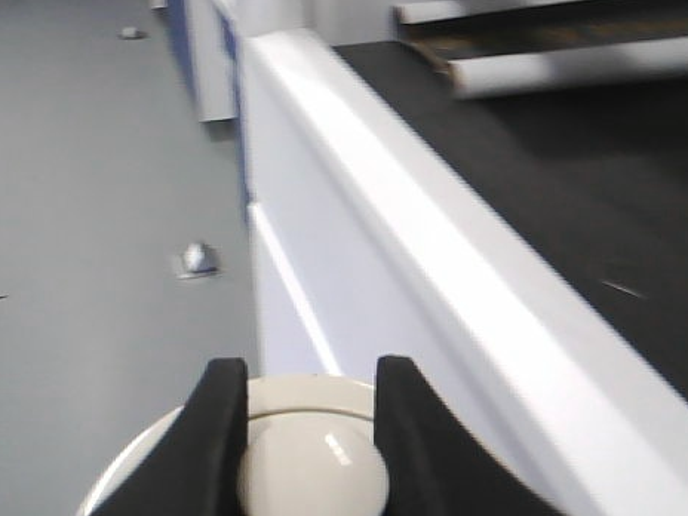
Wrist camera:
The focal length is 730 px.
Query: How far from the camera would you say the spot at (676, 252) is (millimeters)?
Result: Close to 453 millimeters.
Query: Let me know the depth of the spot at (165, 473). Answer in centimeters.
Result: The depth is 8.5 centimeters.
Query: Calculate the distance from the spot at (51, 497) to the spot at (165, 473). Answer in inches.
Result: 55.2 inches
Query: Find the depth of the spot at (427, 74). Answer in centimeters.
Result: 69.4 centimeters, roughly.
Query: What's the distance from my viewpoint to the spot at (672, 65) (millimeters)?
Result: 660 millimeters.
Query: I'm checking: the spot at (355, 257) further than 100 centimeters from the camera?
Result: No.
